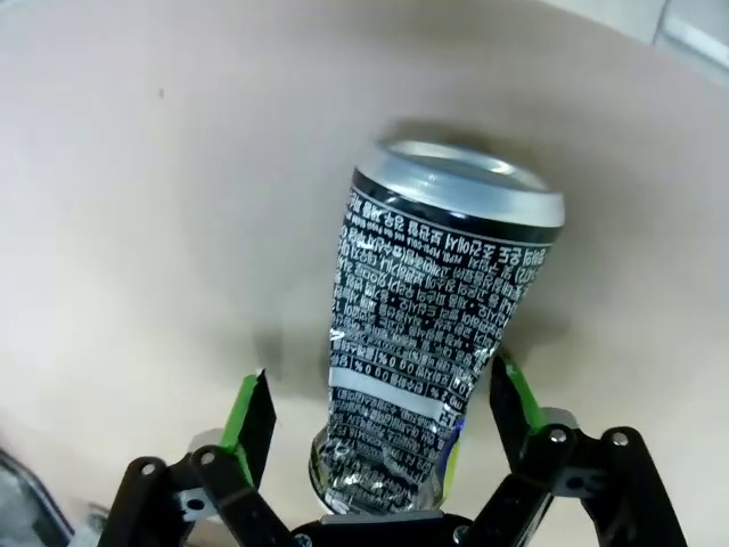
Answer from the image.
Question: Distance of the dark can at (433,343) from the lens?
[A] 9.4 cm
[B] 3.1 cm
[C] 5.4 cm
[D] 1.8 cm
Answer: A

Question: Distance of point (414,413) from the lens?
[A] 1.9 cm
[B] 5.7 cm
[C] 10.0 cm
[D] 3.3 cm
Answer: C

Question: Distance of point (232,213) from the lens?
[A] 7.8 cm
[B] 12.2 cm
Answer: B

Question: Distance of point (382,114) from the lens?
[A] 10.6 cm
[B] 16.6 cm
Answer: A

